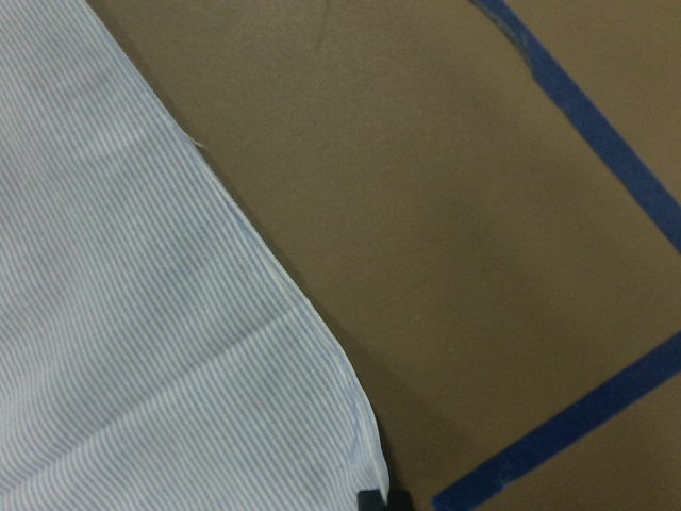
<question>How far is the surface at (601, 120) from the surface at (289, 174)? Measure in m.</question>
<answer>0.112 m</answer>
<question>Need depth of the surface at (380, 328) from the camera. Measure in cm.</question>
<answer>17.3 cm</answer>
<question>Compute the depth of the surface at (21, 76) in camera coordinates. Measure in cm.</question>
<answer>20.8 cm</answer>
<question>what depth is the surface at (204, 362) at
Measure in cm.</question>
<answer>17.8 cm</answer>
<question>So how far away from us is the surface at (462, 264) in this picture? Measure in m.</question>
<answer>0.172 m</answer>
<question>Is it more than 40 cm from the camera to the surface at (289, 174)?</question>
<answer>No</answer>
